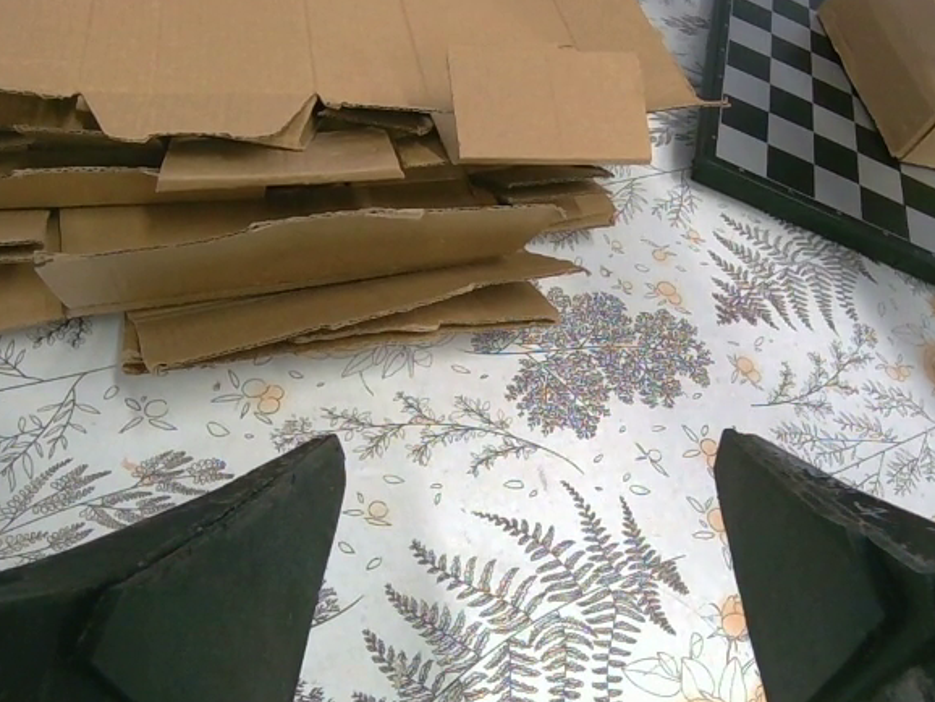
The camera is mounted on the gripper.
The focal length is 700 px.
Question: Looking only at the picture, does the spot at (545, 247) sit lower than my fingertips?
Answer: No

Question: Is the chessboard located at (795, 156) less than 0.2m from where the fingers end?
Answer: No

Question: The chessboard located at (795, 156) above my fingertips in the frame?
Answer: Yes

